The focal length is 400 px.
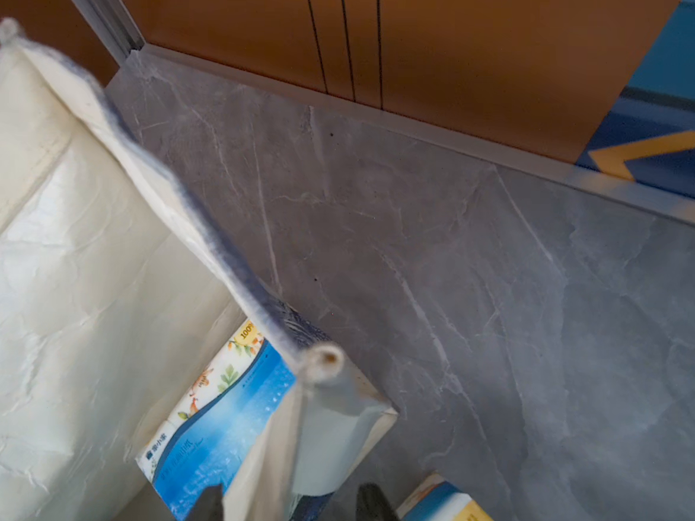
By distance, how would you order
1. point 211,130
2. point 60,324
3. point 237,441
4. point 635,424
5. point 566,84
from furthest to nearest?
point 211,130
point 566,84
point 635,424
point 237,441
point 60,324

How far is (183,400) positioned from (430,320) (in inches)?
8.64

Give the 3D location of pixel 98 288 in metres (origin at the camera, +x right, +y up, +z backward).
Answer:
(-0.128, -0.013, -0.187)

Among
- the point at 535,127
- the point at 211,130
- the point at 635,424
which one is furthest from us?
the point at 211,130

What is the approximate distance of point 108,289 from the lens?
0.630 feet

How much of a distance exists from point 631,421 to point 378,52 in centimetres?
37.3

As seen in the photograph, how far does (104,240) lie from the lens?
0.587ft

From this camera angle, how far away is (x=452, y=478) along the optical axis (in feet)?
1.044

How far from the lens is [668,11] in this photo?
30.0 cm

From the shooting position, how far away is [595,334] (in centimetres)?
35.2

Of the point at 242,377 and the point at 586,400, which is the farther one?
the point at 586,400

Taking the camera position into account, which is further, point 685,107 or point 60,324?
point 685,107

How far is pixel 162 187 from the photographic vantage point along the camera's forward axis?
10.3 cm

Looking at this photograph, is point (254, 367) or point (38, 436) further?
point (254, 367)

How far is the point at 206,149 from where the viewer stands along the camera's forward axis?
0.468 metres

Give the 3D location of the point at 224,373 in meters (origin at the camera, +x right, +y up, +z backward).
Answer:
(-0.098, -0.082, -0.299)

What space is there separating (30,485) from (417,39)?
437 millimetres

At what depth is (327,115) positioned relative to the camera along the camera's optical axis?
0.467 metres

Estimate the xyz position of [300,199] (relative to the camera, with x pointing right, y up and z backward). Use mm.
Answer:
(-53, 61, -429)

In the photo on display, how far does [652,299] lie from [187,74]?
21.72 inches

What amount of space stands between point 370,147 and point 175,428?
321mm

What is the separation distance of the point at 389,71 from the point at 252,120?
16.4cm

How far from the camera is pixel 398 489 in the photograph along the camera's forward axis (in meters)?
0.318
